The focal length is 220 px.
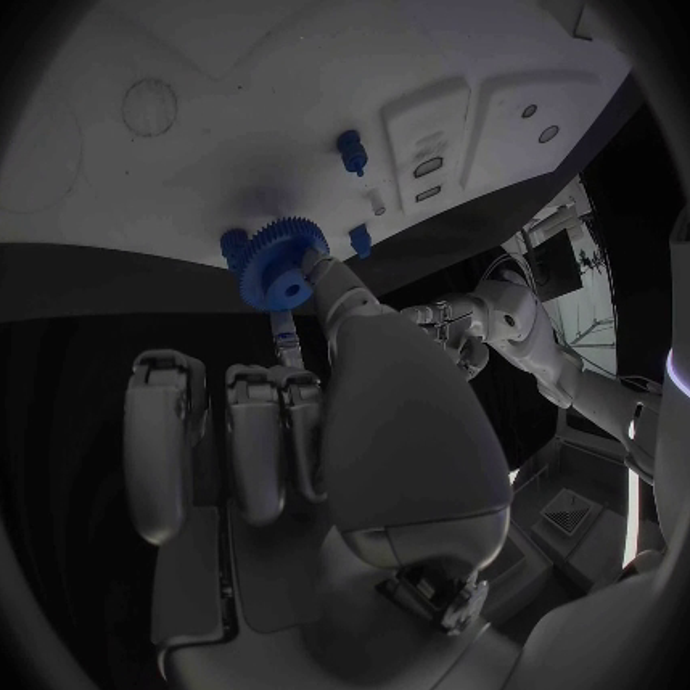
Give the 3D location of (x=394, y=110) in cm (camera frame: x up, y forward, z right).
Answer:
(9.9, 8.7, 2.7)

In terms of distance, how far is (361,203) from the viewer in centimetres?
17.3

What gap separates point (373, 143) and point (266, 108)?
0.228ft

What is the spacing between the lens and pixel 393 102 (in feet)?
0.280

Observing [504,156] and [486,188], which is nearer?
[504,156]

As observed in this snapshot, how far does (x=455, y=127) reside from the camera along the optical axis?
0.101 m

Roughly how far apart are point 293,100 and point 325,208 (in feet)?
0.294

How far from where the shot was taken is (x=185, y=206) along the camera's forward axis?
9.6 cm

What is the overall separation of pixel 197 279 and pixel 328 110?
6.39 inches

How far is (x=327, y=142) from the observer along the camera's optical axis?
102 millimetres

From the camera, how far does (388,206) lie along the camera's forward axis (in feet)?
0.624

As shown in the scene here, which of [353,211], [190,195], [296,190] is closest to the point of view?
[190,195]

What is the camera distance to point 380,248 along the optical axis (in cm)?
28.9

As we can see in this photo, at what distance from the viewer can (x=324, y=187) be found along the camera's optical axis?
13.8 centimetres

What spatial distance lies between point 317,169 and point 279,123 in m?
0.042

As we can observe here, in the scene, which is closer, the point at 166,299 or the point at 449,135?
the point at 449,135

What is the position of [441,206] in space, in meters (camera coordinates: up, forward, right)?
(0.121, 0.209, 0.107)

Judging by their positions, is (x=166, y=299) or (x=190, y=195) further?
(x=166, y=299)

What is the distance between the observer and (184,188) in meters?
0.085

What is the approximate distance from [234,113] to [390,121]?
0.078m

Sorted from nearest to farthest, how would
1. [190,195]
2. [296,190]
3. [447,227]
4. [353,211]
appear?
[190,195] → [296,190] → [353,211] → [447,227]

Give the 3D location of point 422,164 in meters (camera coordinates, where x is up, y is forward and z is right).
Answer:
(0.104, 0.131, 0.057)

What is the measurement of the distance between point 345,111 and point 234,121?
54 mm
